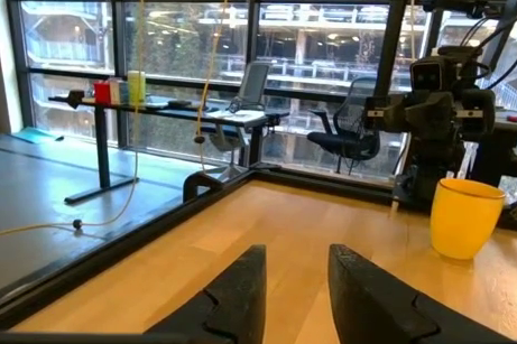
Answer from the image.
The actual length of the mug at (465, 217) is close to 13 centimetres.
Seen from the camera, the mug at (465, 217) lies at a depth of 50 centimetres.
